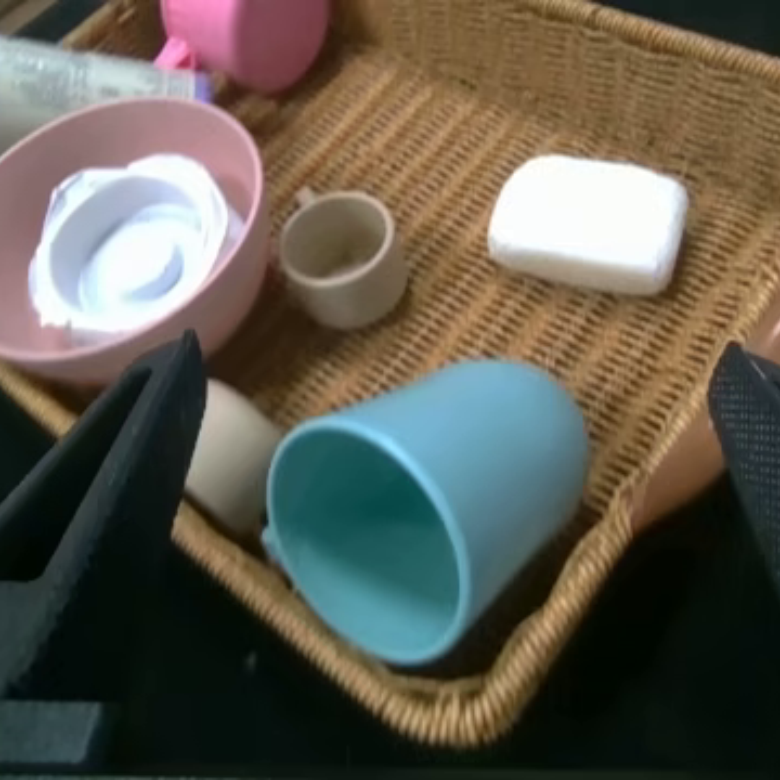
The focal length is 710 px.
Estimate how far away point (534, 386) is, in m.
0.252
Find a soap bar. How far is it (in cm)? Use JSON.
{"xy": [586, 230], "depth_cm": 31.2}
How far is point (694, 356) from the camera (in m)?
0.309
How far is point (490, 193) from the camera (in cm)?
36.6
